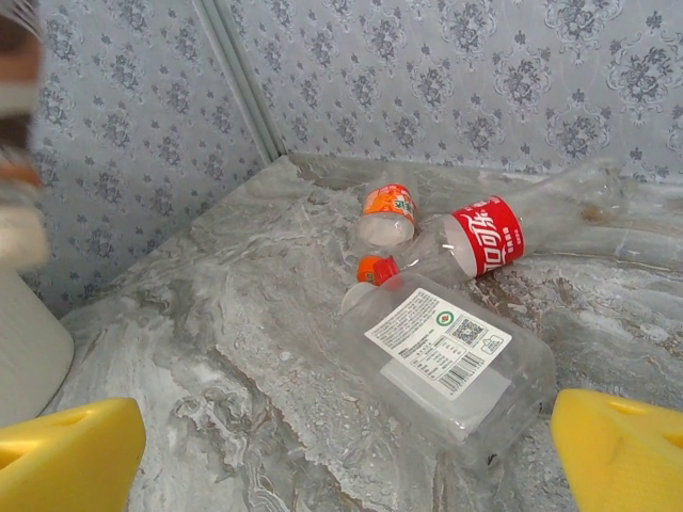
Question: Once the photo is flipped top to bottom, which side of the frame holds the white label seen at (448, 352), right or left?
Answer: Right

Question: A robot must reject the incorrect claim about distance to the camera. Which does it reject: the orange-label bottle seen at (386, 208) is nearer or the white label seen at (448, 352) is nearer?
Answer: The orange-label bottle is nearer

Question: If an object sitting exactly at the photo's centre swapped places with the white label seen at (448, 352), which way would that object move, left or right?
Answer: Right

Question: Seen from the camera, would moving rightward make the gripper's sideways miss of the orange-label bottle seen at (386, 208) worse?
Answer: No

Question: Does `assert z(the orange-label bottle seen at (386, 208)) >= z(the white label seen at (448, 352))` pass, with z the distance along the camera's optical axis?
Answer: Yes

